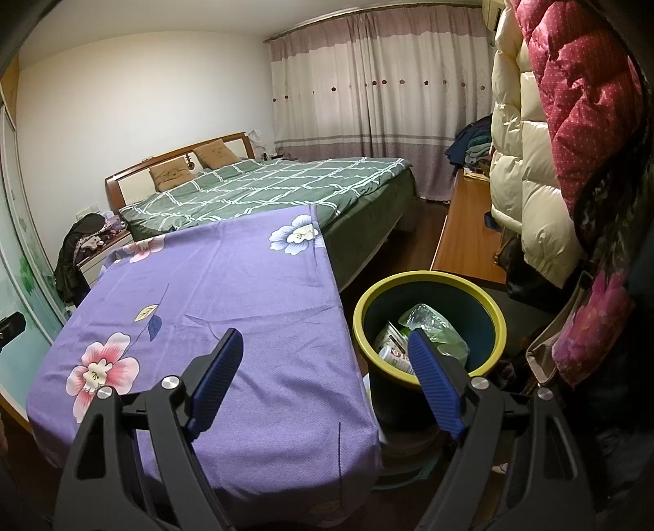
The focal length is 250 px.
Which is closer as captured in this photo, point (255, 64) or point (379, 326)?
point (379, 326)

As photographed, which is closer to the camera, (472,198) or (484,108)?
(472,198)

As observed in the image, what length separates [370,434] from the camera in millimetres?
164

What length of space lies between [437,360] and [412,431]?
0.447 meters

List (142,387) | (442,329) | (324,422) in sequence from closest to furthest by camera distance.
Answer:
1. (324,422)
2. (142,387)
3. (442,329)

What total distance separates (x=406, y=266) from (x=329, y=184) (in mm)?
813

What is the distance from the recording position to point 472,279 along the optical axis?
23.52 inches

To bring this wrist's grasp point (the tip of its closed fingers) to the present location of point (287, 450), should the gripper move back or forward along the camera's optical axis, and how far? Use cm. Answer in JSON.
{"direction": "forward", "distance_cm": 3.4}

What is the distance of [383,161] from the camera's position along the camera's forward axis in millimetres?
2022

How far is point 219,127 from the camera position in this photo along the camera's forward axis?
2580mm

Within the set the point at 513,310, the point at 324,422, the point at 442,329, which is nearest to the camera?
the point at 324,422

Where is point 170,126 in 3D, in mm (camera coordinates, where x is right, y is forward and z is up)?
(-1691, 2060, 1541)

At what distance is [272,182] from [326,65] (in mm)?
2112

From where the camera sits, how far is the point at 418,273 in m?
0.427

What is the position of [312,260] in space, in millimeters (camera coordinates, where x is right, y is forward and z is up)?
(-19, 406, 11)

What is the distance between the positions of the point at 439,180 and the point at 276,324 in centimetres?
285.2

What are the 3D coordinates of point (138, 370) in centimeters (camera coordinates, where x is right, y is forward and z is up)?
(-24.0, 23.7, -13.4)

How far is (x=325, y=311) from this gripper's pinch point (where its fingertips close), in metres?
0.171

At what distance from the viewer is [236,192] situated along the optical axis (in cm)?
171.6

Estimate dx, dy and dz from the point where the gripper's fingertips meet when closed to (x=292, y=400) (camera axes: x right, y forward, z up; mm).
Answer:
(-30, 77, -86)

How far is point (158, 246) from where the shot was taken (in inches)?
22.12

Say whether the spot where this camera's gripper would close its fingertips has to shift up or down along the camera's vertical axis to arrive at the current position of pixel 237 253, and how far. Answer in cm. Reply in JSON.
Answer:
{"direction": "up", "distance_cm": 6.4}

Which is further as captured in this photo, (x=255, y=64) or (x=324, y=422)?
(x=255, y=64)

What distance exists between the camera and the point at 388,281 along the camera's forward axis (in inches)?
16.56

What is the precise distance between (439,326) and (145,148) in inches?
112.97

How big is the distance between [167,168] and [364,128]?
232.2 cm

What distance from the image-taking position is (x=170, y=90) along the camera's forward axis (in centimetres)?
187.4
